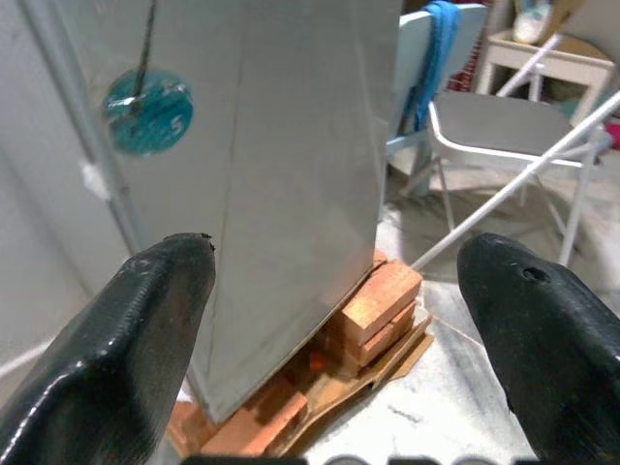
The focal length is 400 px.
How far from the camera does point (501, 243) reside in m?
0.091

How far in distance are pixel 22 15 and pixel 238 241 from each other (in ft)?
0.916

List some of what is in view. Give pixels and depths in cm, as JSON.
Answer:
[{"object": "round teal magnet", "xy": [148, 110], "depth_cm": 30.9}]

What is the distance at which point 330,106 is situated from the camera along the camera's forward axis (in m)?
0.501

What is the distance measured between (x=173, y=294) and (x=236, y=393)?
608 mm

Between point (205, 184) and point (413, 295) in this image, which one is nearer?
point (205, 184)

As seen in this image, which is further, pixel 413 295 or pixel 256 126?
pixel 413 295

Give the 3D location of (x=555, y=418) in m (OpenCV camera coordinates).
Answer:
(0.041, 0.032, 0.067)

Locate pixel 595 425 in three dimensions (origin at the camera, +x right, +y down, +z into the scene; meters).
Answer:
(0.042, 0.029, 0.059)

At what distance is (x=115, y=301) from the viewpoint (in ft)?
0.212

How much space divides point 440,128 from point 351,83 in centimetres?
53.5

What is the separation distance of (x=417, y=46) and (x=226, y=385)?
0.901 metres

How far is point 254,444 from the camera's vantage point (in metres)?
0.743

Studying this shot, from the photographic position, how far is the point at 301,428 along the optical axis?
76.4 centimetres

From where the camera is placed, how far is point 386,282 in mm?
883

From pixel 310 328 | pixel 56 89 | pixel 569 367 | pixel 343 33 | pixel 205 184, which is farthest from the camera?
pixel 310 328

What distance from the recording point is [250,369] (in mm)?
622

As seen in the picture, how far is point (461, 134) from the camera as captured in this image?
0.959 m
